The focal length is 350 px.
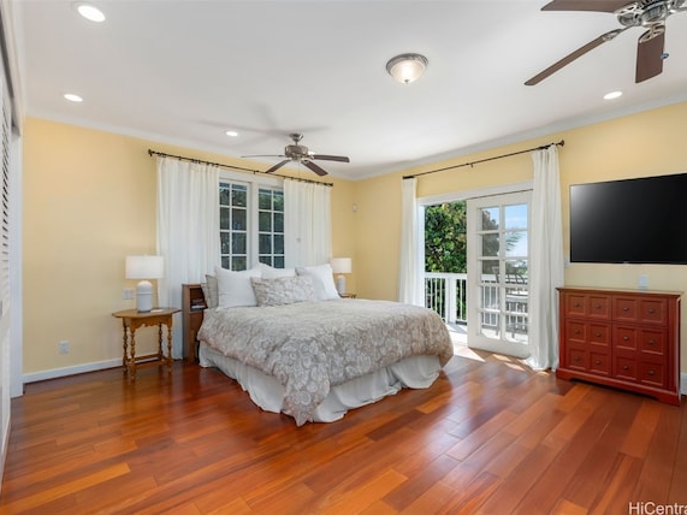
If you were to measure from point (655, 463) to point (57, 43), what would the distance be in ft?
14.6

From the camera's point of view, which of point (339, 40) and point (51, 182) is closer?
point (339, 40)

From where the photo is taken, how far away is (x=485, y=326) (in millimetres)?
4550

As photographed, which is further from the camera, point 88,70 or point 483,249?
point 483,249

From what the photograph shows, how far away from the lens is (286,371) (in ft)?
8.22

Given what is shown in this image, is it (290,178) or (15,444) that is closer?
(15,444)

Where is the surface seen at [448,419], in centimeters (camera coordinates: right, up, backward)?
(77, -120, -260)

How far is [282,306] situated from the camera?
12.3 ft

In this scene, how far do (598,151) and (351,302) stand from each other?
295 centimetres

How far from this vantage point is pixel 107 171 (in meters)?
3.73

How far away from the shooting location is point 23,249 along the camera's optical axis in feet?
10.8

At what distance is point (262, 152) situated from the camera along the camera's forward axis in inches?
183

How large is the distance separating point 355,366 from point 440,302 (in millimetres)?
3727

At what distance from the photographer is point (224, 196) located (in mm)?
4634

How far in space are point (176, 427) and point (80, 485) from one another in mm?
655

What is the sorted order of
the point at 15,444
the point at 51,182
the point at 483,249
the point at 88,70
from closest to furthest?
the point at 15,444 < the point at 88,70 < the point at 51,182 < the point at 483,249

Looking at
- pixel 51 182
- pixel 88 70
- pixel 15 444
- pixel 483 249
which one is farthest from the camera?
pixel 483 249

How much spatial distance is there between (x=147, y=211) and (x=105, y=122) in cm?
97

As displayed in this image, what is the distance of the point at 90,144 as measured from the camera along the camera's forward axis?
363cm

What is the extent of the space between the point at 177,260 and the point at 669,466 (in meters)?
4.47

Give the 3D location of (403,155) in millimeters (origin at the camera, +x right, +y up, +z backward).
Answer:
(830, 1404, -4873)

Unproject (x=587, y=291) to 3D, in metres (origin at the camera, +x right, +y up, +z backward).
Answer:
(2.25, -0.32, -3.24)

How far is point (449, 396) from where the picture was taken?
303 centimetres
